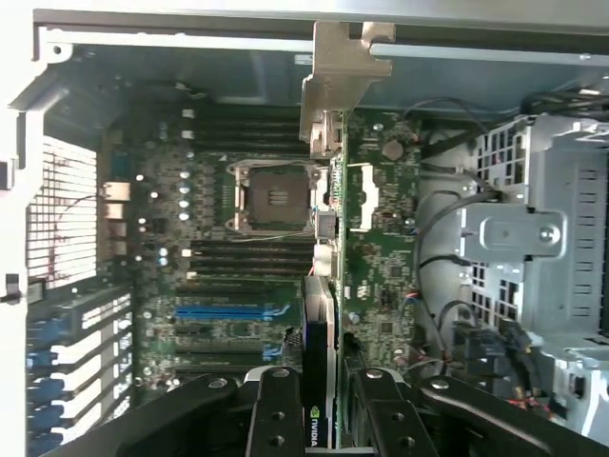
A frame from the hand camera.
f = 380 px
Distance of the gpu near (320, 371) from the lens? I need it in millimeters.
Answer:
131
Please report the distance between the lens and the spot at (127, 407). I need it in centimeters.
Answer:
36.6
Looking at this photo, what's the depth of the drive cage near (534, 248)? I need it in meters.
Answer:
0.305
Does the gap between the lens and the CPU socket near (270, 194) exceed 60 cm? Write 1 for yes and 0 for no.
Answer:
0
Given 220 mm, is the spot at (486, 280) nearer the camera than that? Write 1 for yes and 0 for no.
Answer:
0
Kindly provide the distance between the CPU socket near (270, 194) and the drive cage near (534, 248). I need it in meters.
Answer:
0.238
